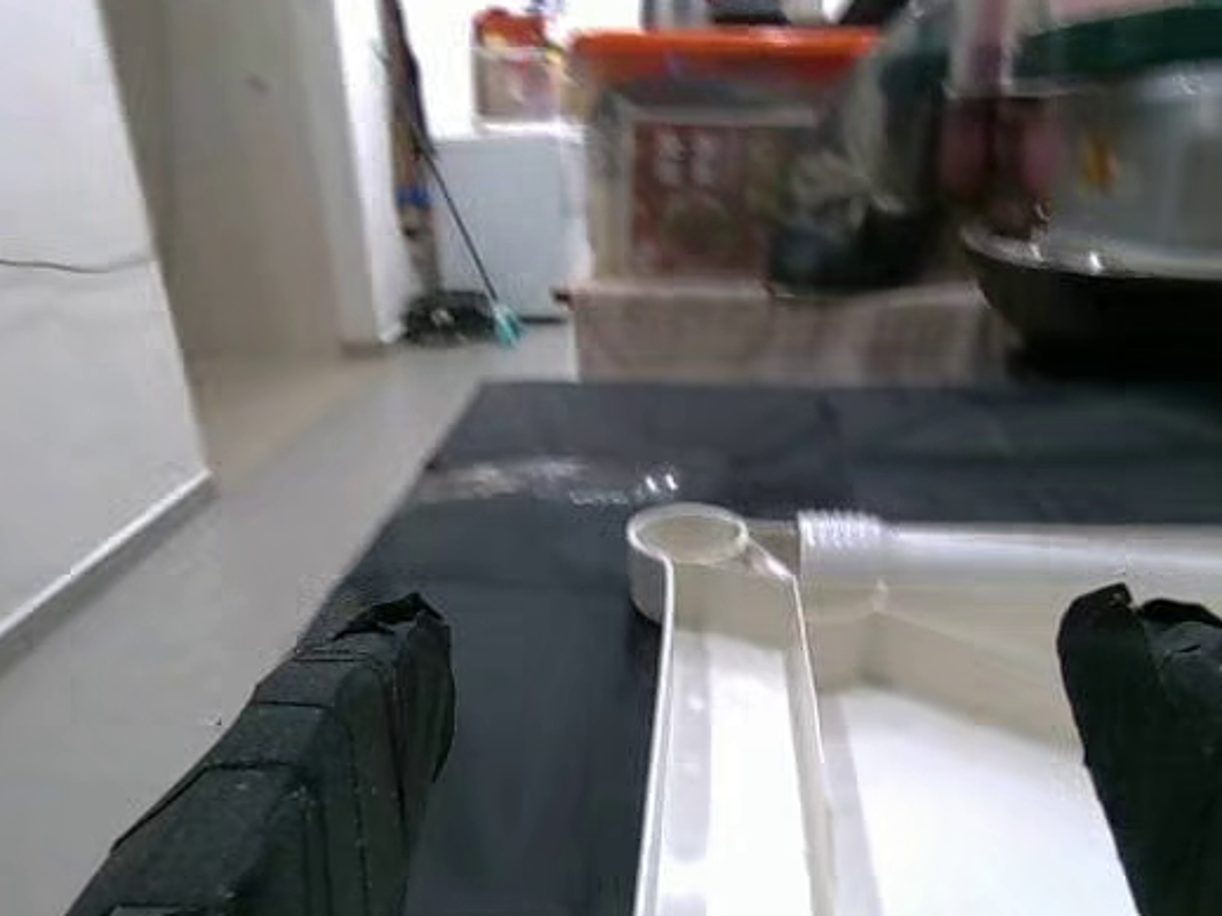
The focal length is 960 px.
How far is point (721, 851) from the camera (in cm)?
25.1
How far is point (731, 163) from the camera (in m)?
1.05
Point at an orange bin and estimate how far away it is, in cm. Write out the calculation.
Position in the image: (698, 114)
Edges: (722, 29), (722, 276)
Apparent size = 276 - 29 = 247 px
True size: about 25.6 cm
Distance from the camera = focal length * true size / apparent size = 960 * 25.6 / 247 = 99.5 cm
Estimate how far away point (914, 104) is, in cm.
103.9
